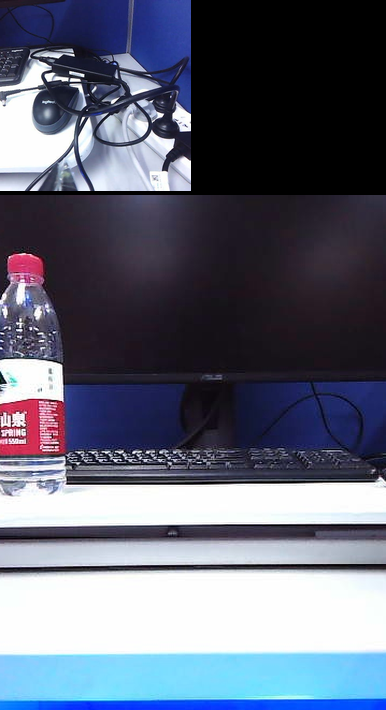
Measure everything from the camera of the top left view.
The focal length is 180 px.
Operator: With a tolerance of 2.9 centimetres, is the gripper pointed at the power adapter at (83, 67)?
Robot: No.
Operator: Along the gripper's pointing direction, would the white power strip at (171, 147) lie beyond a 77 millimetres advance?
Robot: Yes.
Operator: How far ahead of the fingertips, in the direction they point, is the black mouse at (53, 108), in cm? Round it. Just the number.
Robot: 13
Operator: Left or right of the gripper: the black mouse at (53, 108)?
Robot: left
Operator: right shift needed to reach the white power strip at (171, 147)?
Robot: Yes.
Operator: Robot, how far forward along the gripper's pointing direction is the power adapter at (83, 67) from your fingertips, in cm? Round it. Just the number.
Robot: 28
